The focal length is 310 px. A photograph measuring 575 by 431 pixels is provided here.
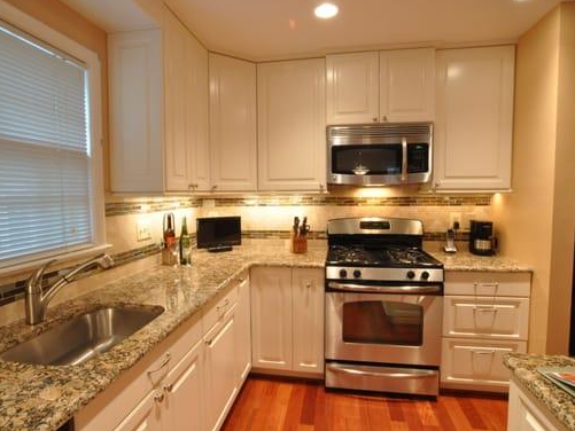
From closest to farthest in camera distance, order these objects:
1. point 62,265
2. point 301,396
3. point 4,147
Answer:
point 4,147
point 62,265
point 301,396

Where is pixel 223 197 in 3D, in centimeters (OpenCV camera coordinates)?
(-60, -17, 292)

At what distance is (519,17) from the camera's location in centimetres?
191

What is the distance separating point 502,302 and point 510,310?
0.07 metres

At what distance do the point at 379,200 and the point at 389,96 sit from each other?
0.83 metres

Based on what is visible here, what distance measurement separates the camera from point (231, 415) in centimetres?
199

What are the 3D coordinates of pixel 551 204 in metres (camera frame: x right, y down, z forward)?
(1.51, -0.06, 1.81)

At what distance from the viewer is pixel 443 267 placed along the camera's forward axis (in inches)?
82.2

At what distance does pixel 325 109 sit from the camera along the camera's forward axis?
7.87 feet

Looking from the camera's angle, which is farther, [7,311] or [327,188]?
[327,188]

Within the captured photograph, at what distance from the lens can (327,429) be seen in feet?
6.20

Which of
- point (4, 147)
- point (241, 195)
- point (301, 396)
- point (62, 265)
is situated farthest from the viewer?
point (241, 195)

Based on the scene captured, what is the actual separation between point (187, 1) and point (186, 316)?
64.7 inches

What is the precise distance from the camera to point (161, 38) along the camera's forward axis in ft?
5.49

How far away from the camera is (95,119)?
1.63 metres

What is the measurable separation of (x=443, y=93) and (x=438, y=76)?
13 cm

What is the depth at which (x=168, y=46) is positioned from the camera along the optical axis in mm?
1731

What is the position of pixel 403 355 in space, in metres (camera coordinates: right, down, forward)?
(0.79, 0.95, 2.14)

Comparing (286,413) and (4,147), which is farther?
(286,413)

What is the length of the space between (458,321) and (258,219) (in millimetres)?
1744

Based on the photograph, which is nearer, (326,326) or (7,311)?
(7,311)

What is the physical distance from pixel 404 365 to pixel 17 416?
2.10 meters

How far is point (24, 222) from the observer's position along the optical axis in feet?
4.20
